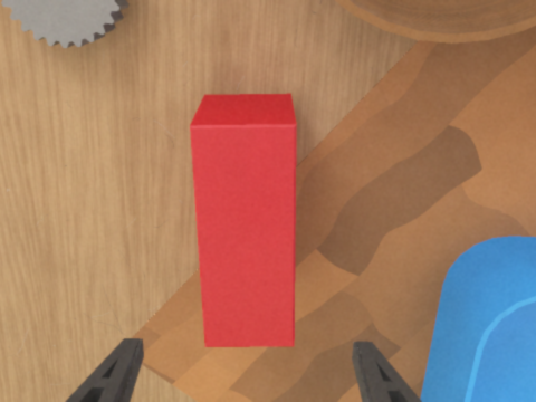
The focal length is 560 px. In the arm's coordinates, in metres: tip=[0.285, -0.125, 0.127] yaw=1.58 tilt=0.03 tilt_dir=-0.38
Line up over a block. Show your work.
Block: at (246, 218)
Going straight down, the gripper lands at: (253, 246)
Offset right in the image ≈ -0.003 m
Offset up in the image ≈ 0.012 m
Image right, in the arm's axes = (cos(yaw), sin(yaw)) = (cos(1.58), sin(1.58)) = (-0.009, 1.000)
Image up, in the arm's axes = (-sin(yaw), cos(yaw)) = (-1.000, -0.009)
Move = offset right × image right + offset up × image up = -0.003 × (-0.009, 1.000) + 0.012 × (-1.000, -0.009) = (-0.012, -0.003) m
Target = tip + move = (0.285, -0.125) + (-0.012, -0.003) = (0.273, -0.128) m
Distance to move = √((-0.012)² + (-0.003)²) = 0.012 m
Lined up before the move (within 0.02 m)? 0.012 < 0.02, so yes
